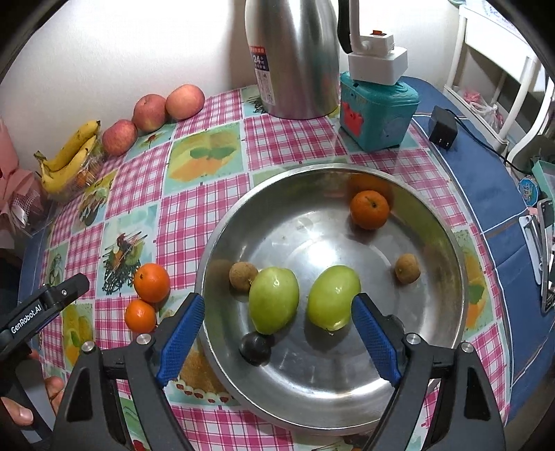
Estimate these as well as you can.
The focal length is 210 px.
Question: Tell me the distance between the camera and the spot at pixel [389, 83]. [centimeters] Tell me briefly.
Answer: 14.7 cm.

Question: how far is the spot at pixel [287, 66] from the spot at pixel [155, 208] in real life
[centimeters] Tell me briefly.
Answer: 25.4 cm or so.

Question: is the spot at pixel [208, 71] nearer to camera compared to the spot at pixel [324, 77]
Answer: No.

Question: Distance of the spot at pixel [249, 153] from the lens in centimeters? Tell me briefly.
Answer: Approximately 25.7 cm.

